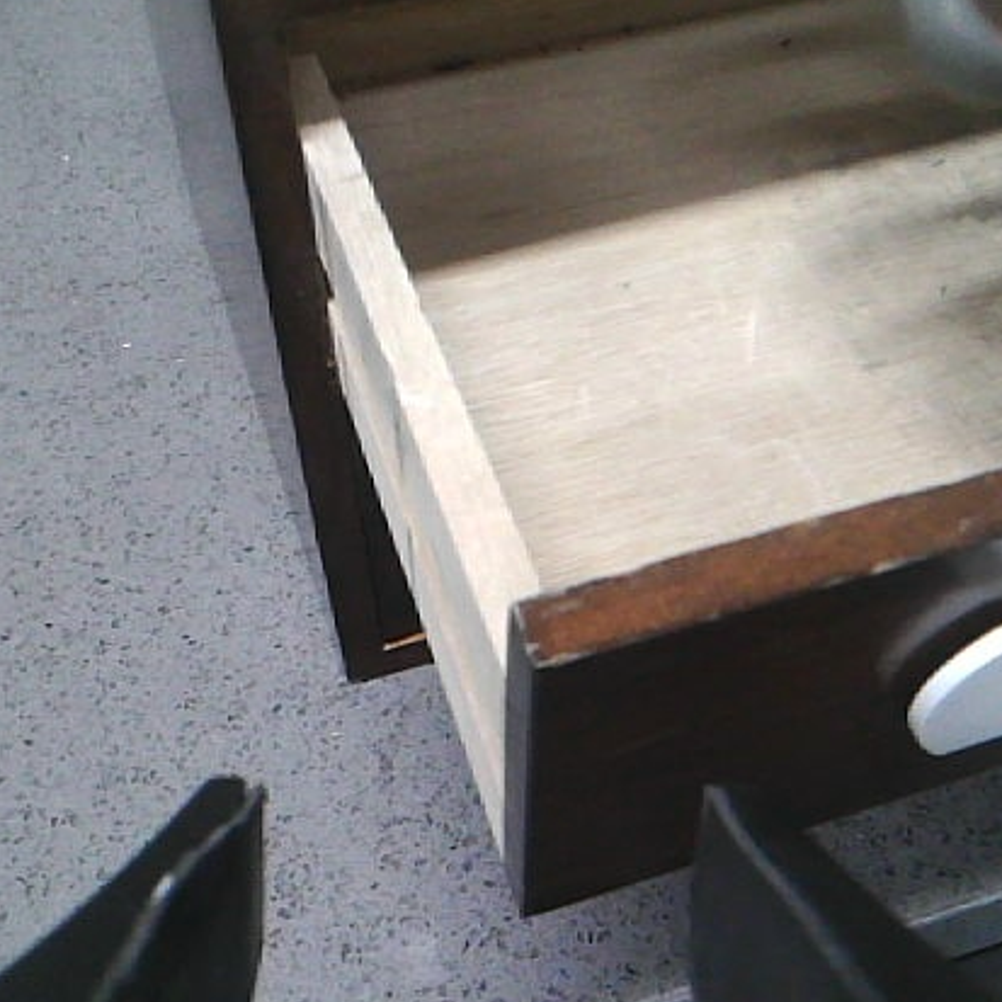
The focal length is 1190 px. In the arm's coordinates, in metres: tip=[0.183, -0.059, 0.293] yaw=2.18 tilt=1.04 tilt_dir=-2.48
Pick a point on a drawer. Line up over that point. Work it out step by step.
Drawer: at (433, 454)
Where the gripper would land: below the picture
Error right in the picture: about -0.009 m
Error up in the picture: about 0.073 m
Picture right, in the arm's axes = (cos(yaw), sin(yaw)) = (cos(2.18), sin(2.18)) = (-0.572, 0.820)
Picture up, in the arm's axes = (-sin(yaw), cos(yaw)) = (-0.820, -0.572)
Move = error right * picture right + error up * picture up = -0.009 * (-0.572, 0.820) + 0.073 * (-0.820, -0.572) = (-0.055, -0.049) m
Goal = tip + move = (0.183, -0.059) + (-0.055, -0.049) = (0.128, -0.108) m
Distance to move = sqrt((-0.055)^2 + (-0.049)^2) = 0.074 m
Lined up before moving (within 0.02 m)? 0.074 >= 0.02, so no
